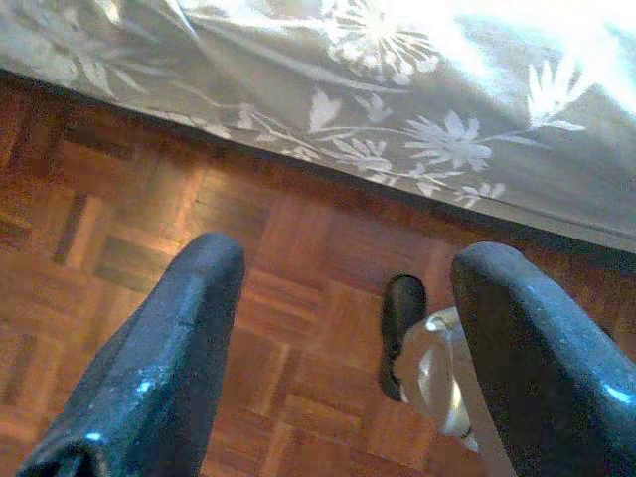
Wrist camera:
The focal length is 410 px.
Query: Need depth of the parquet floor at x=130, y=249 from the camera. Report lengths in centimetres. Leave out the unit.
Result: 68.3
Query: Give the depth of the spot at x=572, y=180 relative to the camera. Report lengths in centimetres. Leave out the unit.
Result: 36.9
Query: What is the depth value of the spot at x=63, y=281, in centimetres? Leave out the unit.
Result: 68.9
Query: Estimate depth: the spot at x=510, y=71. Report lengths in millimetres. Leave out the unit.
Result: 277
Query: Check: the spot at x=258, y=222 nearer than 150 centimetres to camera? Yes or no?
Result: yes
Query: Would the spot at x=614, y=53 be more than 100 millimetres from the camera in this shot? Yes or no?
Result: yes
